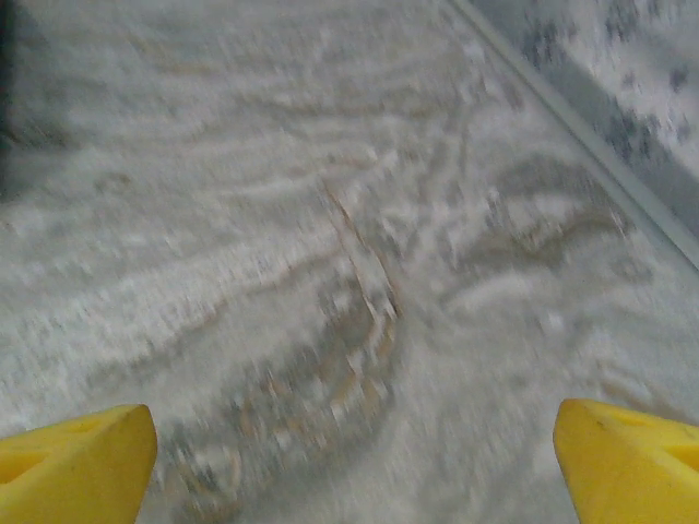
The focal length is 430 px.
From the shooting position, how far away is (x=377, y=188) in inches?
8.11

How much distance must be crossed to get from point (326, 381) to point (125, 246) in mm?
101

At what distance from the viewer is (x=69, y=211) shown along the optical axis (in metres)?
0.18

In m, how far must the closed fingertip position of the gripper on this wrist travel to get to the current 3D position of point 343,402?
0.06

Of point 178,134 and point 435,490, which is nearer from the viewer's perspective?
point 435,490

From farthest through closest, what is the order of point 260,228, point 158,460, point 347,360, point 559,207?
point 559,207
point 260,228
point 347,360
point 158,460

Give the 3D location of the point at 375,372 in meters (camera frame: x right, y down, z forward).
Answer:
(0.009, 0.040, 0.156)

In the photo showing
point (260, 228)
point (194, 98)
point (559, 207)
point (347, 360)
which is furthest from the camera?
point (194, 98)

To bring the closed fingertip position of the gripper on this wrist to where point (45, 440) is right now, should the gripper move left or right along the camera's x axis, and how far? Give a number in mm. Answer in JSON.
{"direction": "left", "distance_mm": 55}

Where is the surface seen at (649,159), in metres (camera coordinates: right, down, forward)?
(0.200, -0.069, 0.283)

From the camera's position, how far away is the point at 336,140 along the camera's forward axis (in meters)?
0.22

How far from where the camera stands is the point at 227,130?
220 mm

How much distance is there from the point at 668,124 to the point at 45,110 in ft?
1.18

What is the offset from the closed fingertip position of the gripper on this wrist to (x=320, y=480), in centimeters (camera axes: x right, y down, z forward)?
(-1.1, 3.4, 4.2)

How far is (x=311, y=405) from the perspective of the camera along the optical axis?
5.81 inches

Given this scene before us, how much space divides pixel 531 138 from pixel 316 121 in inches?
4.73

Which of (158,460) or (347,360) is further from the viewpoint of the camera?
(347,360)

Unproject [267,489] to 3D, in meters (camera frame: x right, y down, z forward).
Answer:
(-0.026, 0.071, 0.133)

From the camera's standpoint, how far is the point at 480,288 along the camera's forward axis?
18.0 cm

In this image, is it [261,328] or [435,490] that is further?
[261,328]

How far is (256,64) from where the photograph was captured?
9.95 inches

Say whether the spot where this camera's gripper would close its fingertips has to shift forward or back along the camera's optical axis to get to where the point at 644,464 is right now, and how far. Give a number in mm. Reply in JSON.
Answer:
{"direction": "back", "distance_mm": 26}

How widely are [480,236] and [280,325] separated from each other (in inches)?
3.89

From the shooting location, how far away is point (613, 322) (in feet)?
0.58

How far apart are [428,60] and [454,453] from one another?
0.23m

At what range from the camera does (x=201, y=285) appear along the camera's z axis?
6.67 inches

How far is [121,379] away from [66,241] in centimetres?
6.9
